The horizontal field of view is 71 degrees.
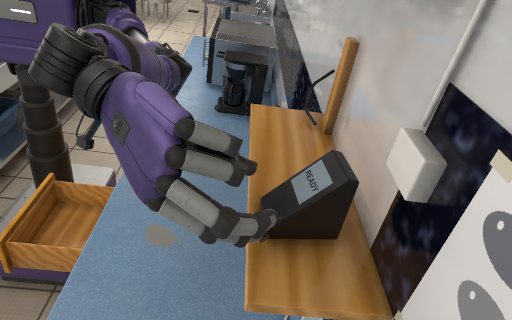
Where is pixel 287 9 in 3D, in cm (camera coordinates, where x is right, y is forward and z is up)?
(18.2, 209.4, 87.0)

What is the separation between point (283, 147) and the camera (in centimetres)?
79.9

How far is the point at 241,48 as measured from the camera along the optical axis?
82.12 inches

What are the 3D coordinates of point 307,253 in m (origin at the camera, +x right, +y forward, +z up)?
(0.078, 0.552, -0.142)

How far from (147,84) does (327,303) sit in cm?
37.5

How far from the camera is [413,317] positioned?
1.415ft

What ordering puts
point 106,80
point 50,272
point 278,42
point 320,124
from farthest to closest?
point 278,42 → point 50,272 → point 320,124 → point 106,80

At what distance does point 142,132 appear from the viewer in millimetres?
443

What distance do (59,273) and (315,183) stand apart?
157.5cm

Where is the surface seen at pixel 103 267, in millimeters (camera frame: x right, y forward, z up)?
(-439, 1042, -309)

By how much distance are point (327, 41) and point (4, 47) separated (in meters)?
1.132

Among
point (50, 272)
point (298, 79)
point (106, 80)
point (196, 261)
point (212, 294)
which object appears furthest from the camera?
point (50, 272)

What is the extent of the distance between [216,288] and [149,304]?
187 millimetres

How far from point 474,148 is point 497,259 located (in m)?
0.111

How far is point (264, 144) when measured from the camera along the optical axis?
2.617ft

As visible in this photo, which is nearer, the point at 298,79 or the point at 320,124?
the point at 320,124

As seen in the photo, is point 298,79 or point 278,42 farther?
point 278,42

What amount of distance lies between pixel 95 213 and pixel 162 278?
576 mm

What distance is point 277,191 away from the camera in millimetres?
595

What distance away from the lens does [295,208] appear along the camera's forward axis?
0.543 m

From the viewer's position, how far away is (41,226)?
1358mm

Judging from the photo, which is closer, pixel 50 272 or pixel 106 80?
pixel 106 80

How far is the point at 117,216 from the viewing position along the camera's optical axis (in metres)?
1.213
